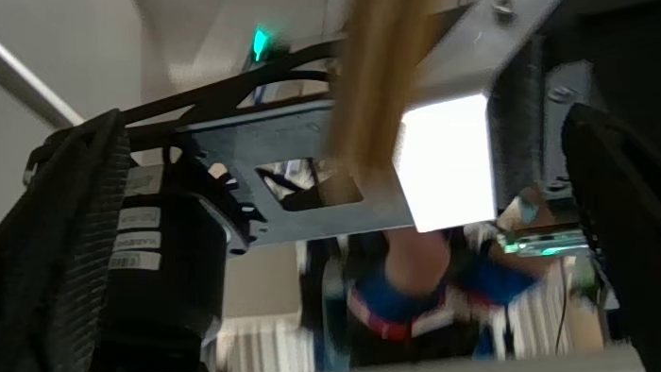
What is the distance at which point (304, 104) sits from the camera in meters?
0.317

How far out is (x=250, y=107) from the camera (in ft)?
1.068

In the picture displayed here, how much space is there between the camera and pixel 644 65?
267mm

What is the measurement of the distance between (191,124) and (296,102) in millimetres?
60

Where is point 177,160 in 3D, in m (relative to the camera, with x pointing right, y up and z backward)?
(-0.091, 0.015, -0.357)

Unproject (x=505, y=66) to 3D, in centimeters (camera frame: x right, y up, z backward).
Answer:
(7.6, 5.3, -27.3)

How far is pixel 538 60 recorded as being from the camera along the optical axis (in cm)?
28.0

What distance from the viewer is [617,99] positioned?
10.47 inches

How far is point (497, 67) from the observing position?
271mm

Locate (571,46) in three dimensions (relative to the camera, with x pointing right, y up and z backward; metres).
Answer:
(0.107, 0.062, -0.277)

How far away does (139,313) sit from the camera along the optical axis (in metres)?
0.334

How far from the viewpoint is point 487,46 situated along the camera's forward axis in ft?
0.912

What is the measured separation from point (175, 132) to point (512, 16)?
0.183m

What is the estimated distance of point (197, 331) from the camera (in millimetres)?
345
